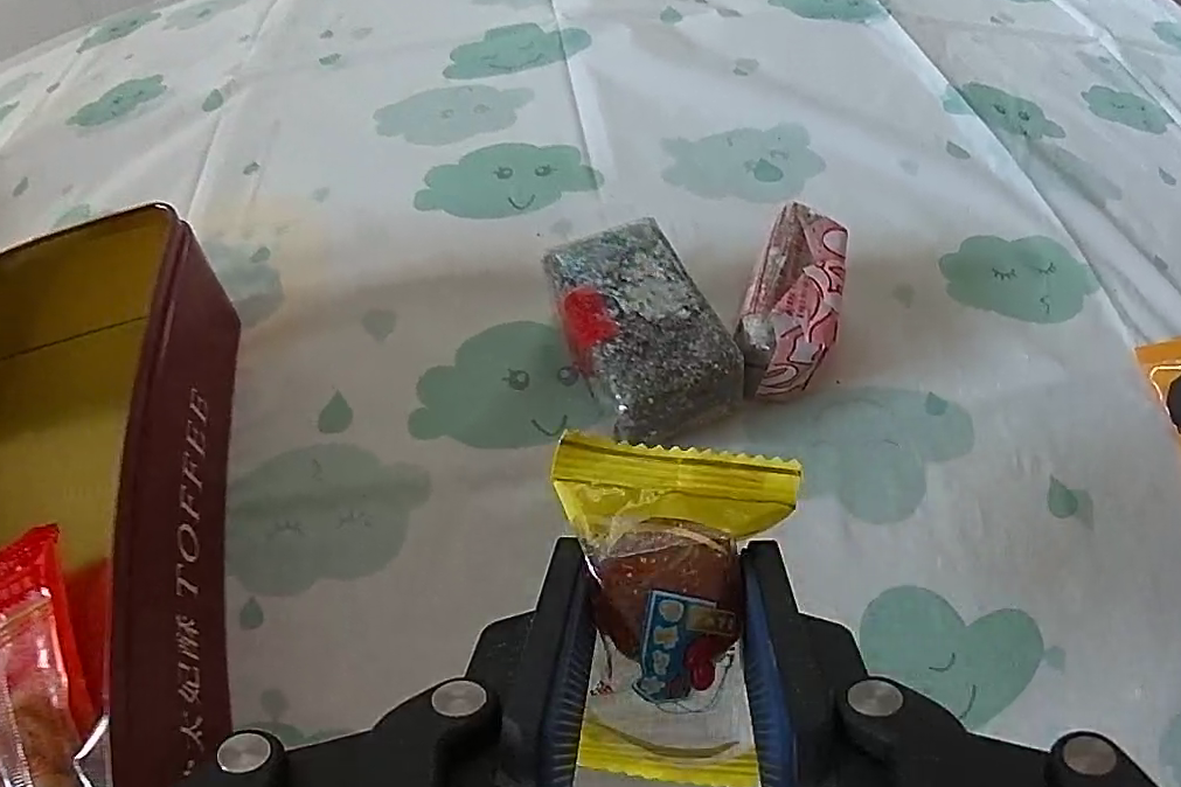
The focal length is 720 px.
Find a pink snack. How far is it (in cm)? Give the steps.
Location: (793, 299)
Endpoints: (748, 290), (838, 322)
Size in the image = √((838 − 748)² + (322 − 290)²) = 96 px
Actual size ≈ 2.6 cm
Depth = focal length × actual size / size in the image = 720 × 2.6 / 96 = 19.5 cm
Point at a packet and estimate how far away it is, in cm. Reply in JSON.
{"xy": [658, 521], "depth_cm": 11.2}
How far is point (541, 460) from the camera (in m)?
0.191
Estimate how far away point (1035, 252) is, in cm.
25.3
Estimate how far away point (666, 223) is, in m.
0.245
